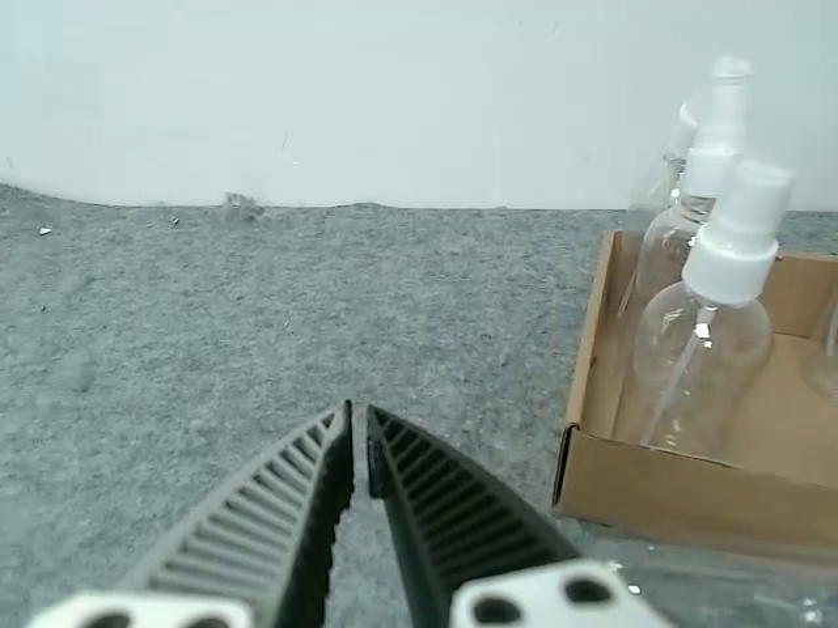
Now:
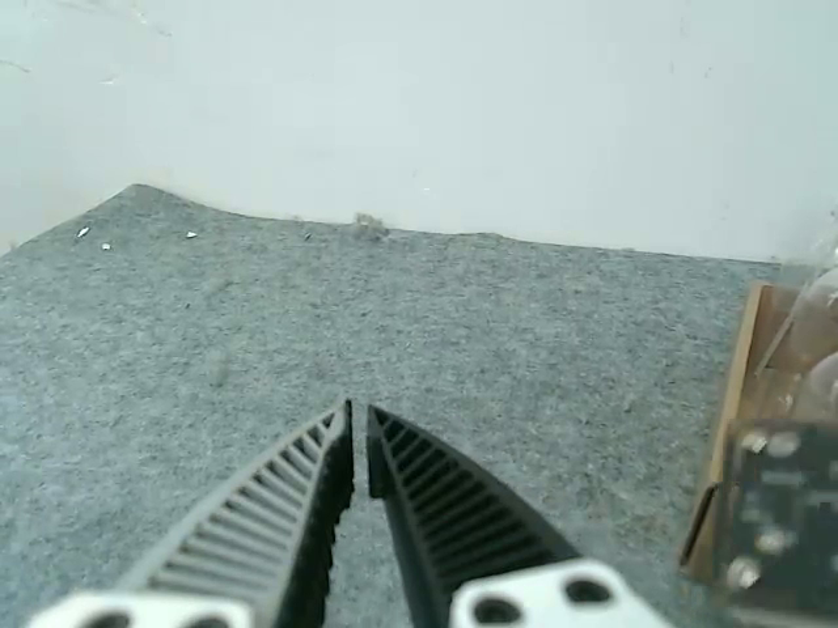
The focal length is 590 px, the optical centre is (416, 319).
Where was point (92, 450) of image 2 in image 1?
out of view
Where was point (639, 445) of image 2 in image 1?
[515, 396]
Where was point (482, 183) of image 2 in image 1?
[354, 152]
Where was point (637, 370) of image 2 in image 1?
[512, 325]
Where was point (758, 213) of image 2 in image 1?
[616, 163]
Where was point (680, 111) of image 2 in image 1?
[534, 68]
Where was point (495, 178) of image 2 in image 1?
[366, 146]
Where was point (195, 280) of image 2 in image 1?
[52, 280]
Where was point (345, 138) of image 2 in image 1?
[204, 113]
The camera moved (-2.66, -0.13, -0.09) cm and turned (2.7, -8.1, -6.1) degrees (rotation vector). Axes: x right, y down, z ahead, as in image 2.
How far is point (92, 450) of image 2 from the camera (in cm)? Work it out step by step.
In image 1: out of view, so can't triangulate
Estimated depth ≈ 35.1 cm
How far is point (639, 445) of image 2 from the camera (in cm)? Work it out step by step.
In image 1: (515, 396)
Lens distortion: small
Corrected for the turn = (515, 396) rotated by (-2.7, 8.1, 6.1) degrees = (594, 443)
Shift in x = 594 - 639 = -45 px
Pixels from centre = 594 - 416 = 178 px
Depth = (focal length × move right - pixels from centre × move ahead) / shift = (590 × (-2.66) - 178 × (-0.09)) / (-45) = (-1569.4 - (-16.02)) / (-45) = -1553.38 / (-45) = 34.5 cm
